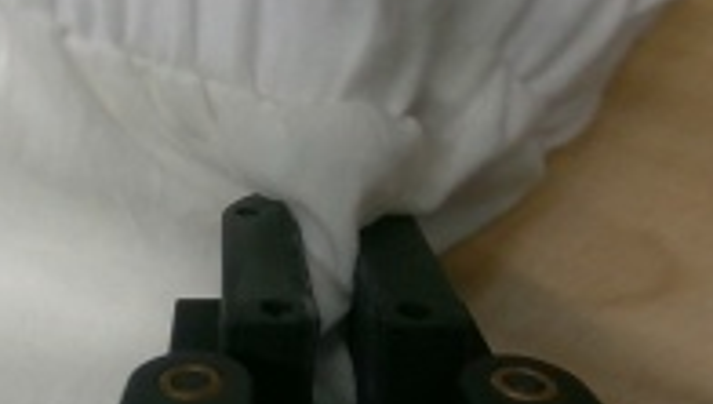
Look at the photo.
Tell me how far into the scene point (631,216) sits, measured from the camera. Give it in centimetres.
11.8 centimetres
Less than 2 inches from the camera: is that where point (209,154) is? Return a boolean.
false
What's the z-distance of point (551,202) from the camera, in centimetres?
10.2 centimetres
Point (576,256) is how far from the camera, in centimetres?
11.6 centimetres
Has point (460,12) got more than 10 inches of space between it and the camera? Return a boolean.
false
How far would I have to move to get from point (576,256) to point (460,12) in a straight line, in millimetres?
38 millimetres
